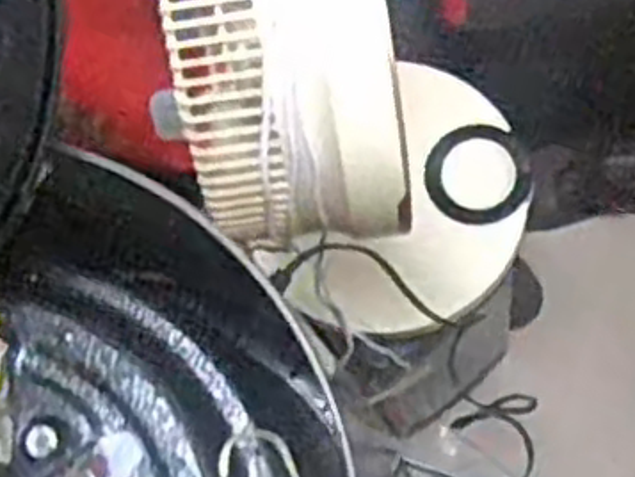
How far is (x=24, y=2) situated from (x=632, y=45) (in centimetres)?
106.0

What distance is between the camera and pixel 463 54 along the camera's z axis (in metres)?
1.337

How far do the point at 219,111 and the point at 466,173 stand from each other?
1.360ft

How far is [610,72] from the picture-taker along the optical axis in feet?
4.472

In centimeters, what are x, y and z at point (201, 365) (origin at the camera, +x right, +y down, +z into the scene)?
(-3.7, 4.2, 36.5)

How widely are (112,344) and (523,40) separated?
1.031m

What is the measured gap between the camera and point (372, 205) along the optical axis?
0.664m

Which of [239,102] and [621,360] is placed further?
[621,360]

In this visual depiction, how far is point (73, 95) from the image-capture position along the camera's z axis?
910 millimetres

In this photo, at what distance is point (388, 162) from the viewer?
0.639m

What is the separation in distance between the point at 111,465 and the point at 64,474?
0.014m

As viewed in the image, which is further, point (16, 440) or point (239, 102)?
point (239, 102)

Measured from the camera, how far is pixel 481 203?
99.4 centimetres

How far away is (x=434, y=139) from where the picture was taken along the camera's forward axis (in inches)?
41.23

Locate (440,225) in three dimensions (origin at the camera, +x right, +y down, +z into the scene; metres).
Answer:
(0.110, -0.012, 0.985)

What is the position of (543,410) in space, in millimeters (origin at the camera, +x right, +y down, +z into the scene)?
(316, 241, 1506)

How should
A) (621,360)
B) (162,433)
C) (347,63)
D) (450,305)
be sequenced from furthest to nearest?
(621,360) → (450,305) → (347,63) → (162,433)

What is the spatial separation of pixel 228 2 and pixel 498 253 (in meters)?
0.450

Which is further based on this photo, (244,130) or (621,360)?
(621,360)

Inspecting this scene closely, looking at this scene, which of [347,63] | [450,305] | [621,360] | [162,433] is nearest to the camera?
[162,433]

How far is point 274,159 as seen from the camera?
0.646 meters

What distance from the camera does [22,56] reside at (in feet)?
1.232

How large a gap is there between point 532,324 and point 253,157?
0.913 m
